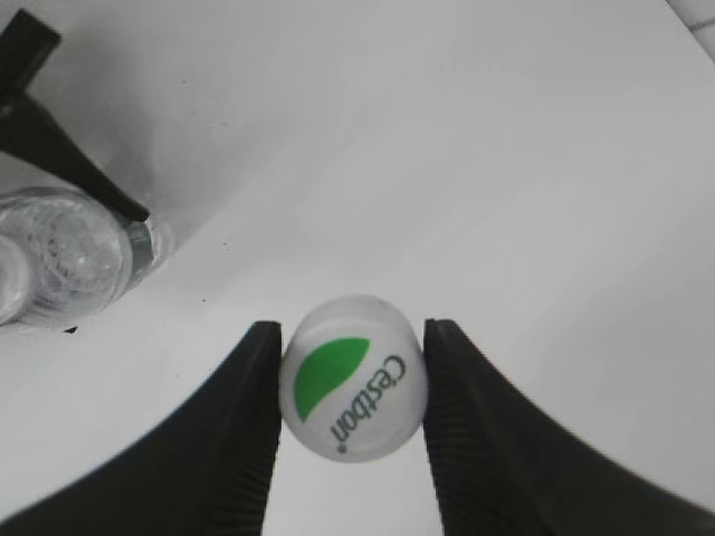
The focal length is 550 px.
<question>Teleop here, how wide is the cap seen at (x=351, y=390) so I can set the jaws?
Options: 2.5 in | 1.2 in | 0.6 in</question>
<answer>1.2 in</answer>
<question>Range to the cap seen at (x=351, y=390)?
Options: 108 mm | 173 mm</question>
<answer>108 mm</answer>
